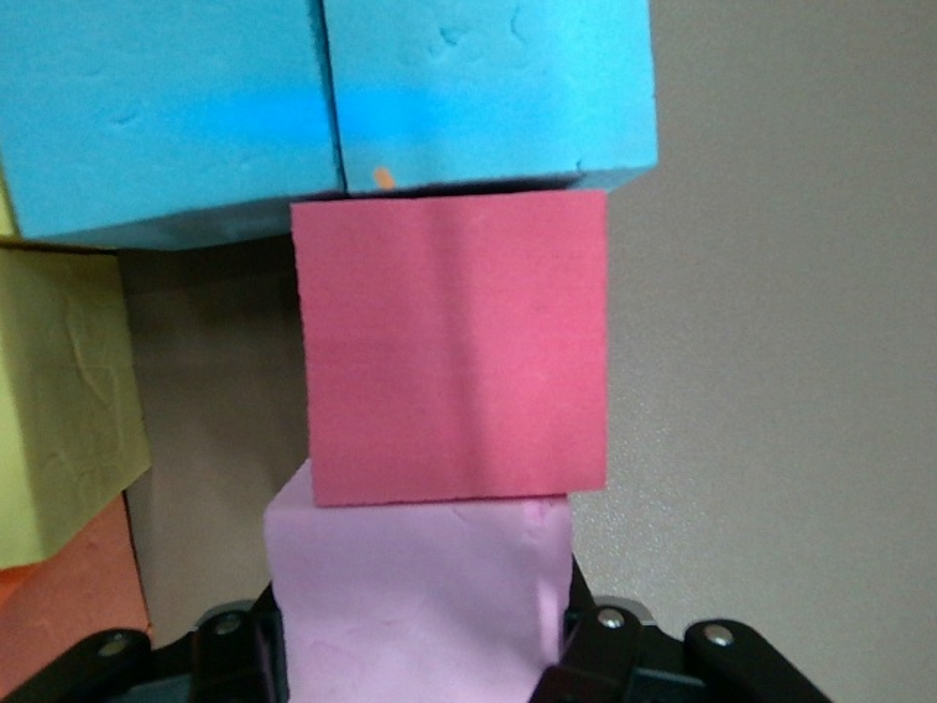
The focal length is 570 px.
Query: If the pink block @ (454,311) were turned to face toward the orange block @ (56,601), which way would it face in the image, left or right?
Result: left
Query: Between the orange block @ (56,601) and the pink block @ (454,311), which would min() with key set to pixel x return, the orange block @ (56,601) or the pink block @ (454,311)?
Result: the orange block
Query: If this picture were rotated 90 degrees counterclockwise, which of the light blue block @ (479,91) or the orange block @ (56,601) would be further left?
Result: the light blue block
